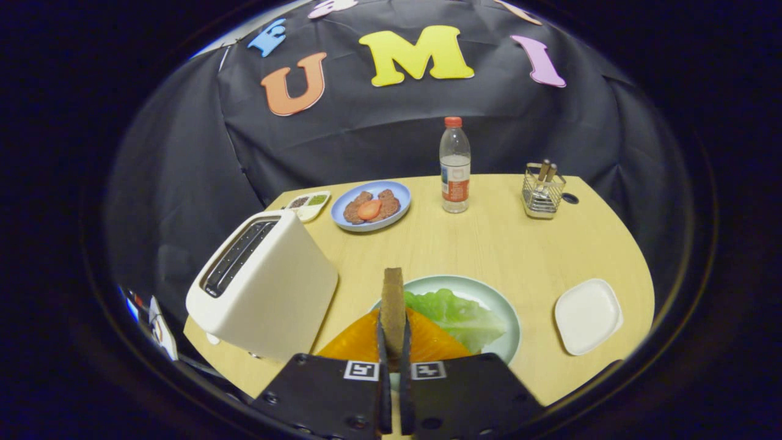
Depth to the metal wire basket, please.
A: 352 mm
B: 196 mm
A
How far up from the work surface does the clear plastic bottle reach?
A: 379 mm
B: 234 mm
B
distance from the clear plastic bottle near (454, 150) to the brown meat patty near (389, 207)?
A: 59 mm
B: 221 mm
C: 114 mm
B
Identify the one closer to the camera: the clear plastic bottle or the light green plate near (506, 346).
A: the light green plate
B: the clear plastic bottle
A
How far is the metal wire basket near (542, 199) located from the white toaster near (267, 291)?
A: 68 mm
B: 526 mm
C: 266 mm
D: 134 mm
B
